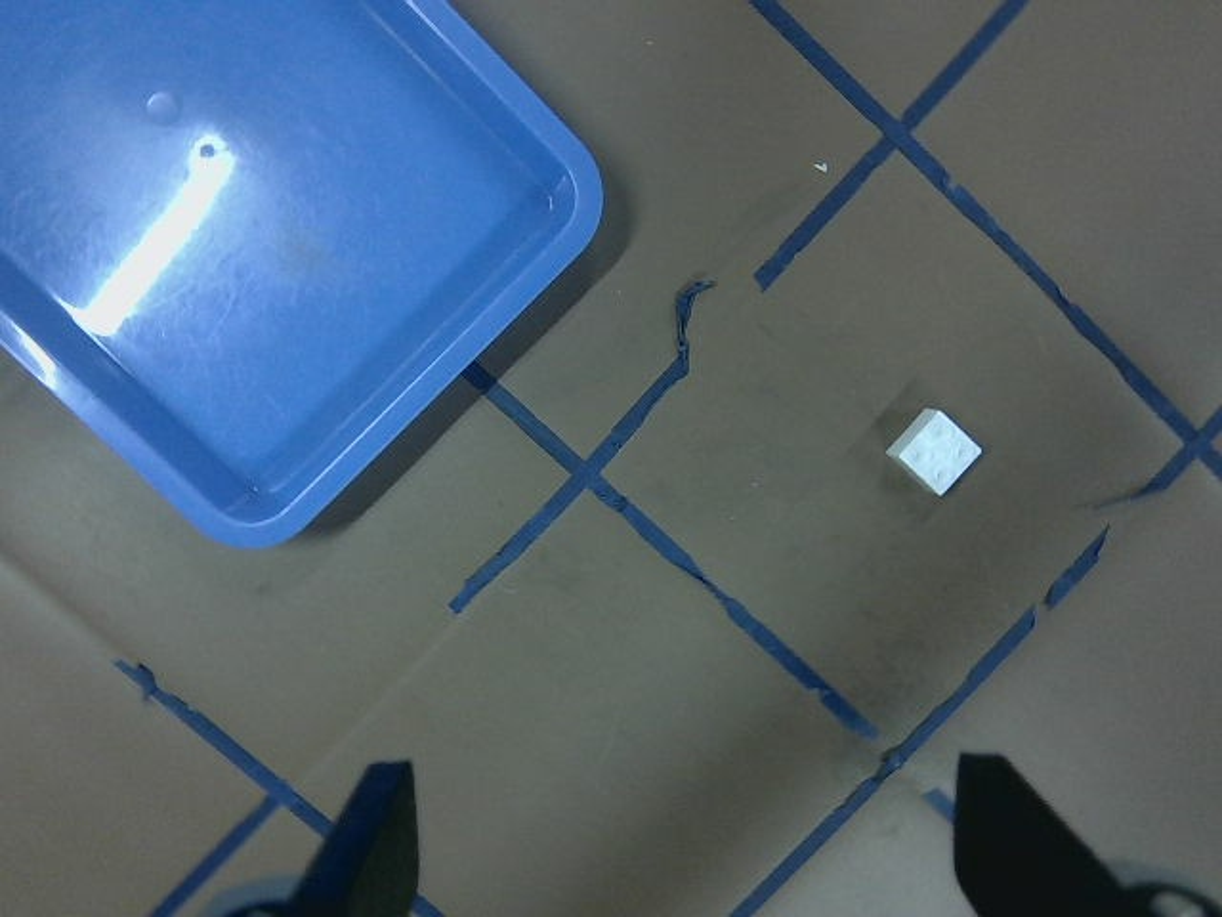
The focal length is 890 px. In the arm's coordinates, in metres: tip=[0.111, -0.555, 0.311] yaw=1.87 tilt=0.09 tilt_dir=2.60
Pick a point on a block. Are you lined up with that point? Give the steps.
Block: pixel (930, 449)
Going straight down, the gripper lands at: (602, 535)
Offset right in the image ≈ 0.169 m
Offset up in the image ≈ 0.043 m
Image right, in the arm's axes = (cos(yaw), sin(yaw)) = (cos(1.87), sin(1.87)) = (-0.295, 0.956)
Image up, in the arm's axes = (-sin(yaw), cos(yaw)) = (-0.956, -0.295)
Move = offset right × image right + offset up × image up = 0.169 × (-0.295, 0.956) + 0.043 × (-0.956, -0.295) = (-0.091, 0.149) m
New position = tip + move = (0.111, -0.555) + (-0.091, 0.149) = (0.020, -0.406) m
Length of the move = √((-0.091)² + 0.149²) = 0.175 m
Lined up (within 0.02 m)? 0.175 ≥ 0.02, so no
